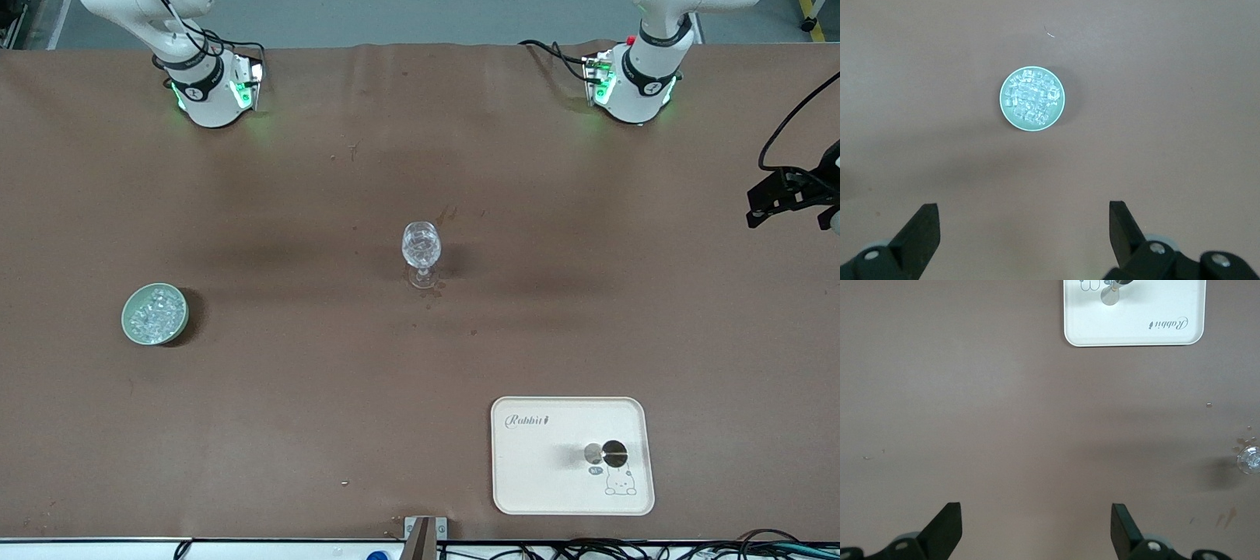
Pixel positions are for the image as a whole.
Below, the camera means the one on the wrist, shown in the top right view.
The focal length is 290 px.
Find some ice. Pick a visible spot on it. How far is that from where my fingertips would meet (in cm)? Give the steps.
Where the fingertips would meet: pixel (1024, 207), depth ~ 16.4 cm
Ice: pixel (1032, 95), depth ~ 60.5 cm
Forward = object depth - fingertip depth = 60.5 - 16.4 = 44.1 cm
Right of the fingertips ~ -1.4 cm
Down from the fingertips ~ -7.2 cm
Distance = sqrt(forward**2 + right**2 + down**2) = sqrt(44.1**2 + (-1.4)**2 + (-7.2)**2) = 44.7 cm
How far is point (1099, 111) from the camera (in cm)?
64.7
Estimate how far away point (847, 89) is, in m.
0.638
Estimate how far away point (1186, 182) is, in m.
0.666
